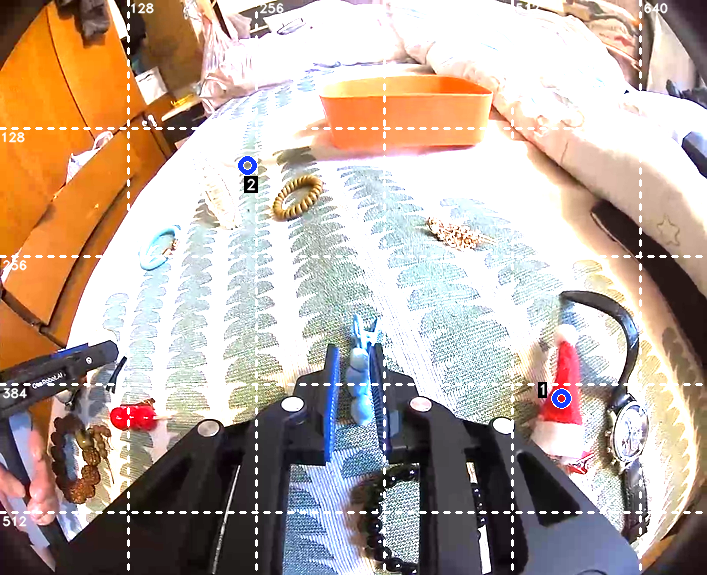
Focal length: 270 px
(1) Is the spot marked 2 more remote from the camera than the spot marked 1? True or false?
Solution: true
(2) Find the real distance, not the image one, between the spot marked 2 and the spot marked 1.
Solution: I get 40.4 cm.
